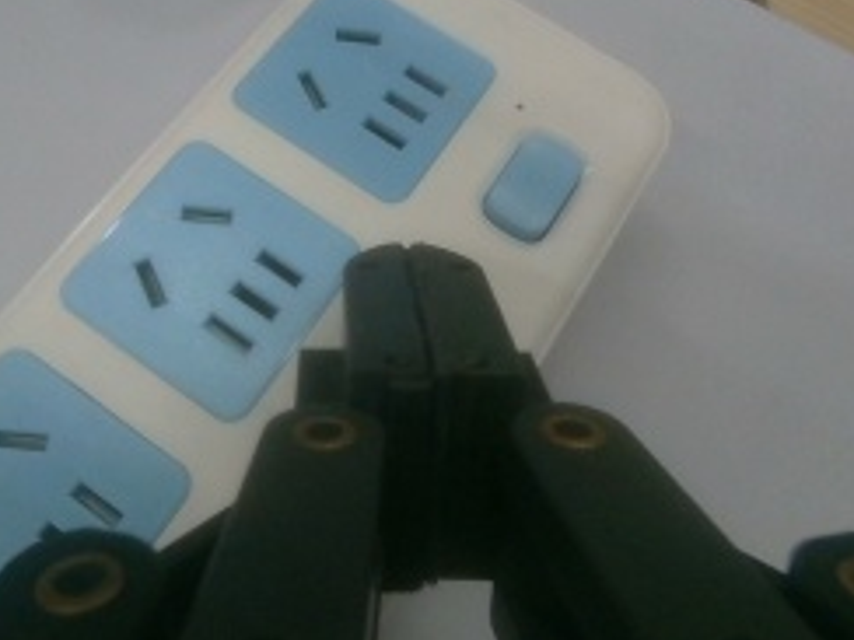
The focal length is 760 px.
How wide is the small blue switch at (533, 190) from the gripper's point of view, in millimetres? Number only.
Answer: 11
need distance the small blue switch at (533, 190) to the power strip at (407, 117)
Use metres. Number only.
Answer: 0.024
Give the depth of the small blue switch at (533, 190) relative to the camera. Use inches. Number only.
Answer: 4.9
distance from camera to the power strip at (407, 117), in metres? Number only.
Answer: 0.128
